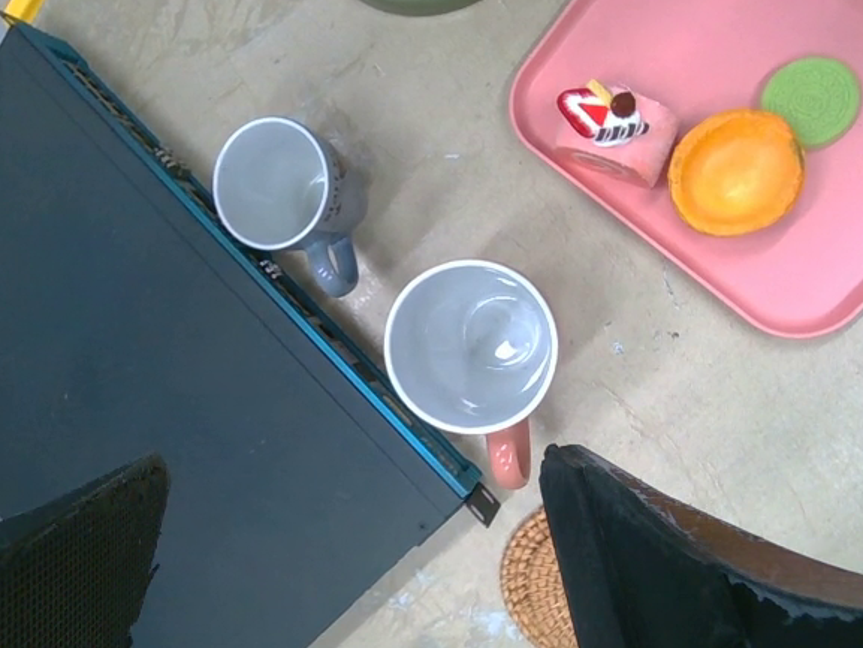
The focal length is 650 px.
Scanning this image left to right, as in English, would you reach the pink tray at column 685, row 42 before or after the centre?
after
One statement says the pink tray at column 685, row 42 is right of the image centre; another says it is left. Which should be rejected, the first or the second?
the second
